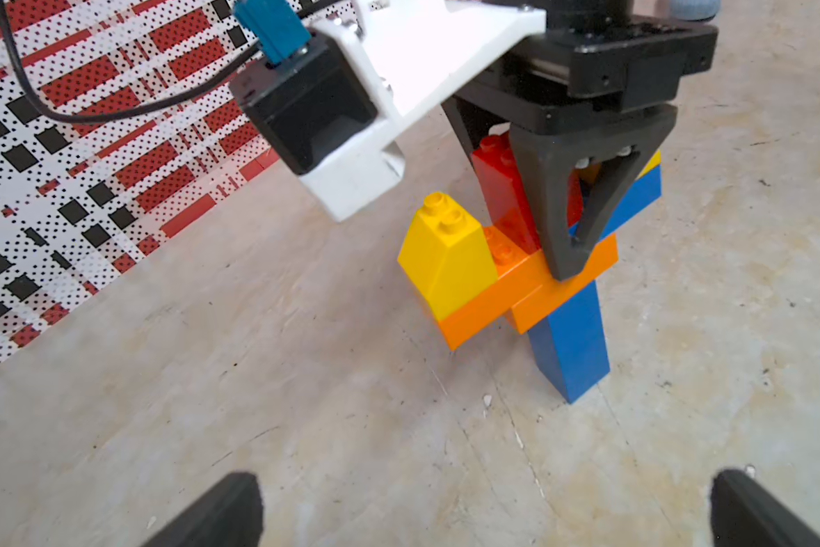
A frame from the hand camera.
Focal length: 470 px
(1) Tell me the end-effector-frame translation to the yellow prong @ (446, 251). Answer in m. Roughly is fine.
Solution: 0.01 m left, 0.00 m up and 0.09 m forward
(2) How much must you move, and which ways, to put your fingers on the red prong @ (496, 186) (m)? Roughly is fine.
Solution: 0.01 m right, 0.01 m up and 0.12 m forward
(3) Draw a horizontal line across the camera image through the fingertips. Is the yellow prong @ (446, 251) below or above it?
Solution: Above
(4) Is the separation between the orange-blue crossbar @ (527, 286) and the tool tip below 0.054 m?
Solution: No
